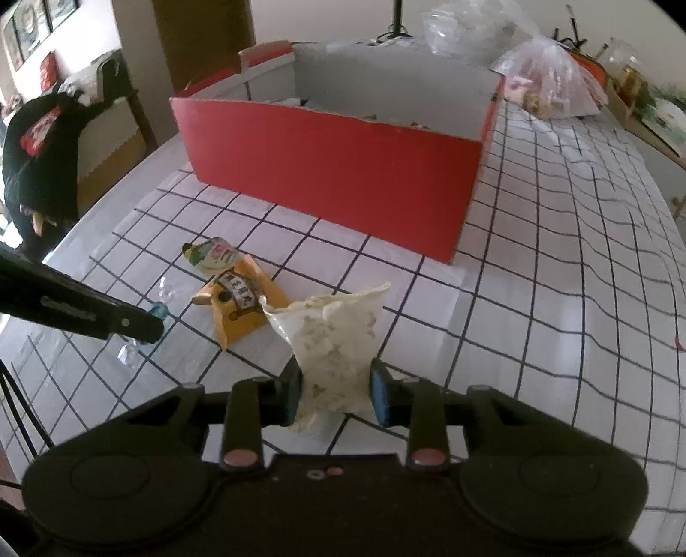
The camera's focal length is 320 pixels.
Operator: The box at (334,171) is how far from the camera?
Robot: ~0.219 m
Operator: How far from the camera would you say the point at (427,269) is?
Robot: ~0.239 m
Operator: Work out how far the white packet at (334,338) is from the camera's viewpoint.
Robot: ~0.140 m
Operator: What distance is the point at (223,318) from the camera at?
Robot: ~0.200 m
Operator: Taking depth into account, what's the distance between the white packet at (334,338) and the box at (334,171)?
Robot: ~0.134 m
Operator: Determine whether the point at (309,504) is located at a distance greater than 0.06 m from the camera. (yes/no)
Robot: no
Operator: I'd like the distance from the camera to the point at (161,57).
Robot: ~1.457 m
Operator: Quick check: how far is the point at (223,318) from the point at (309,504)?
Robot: ~0.171 m
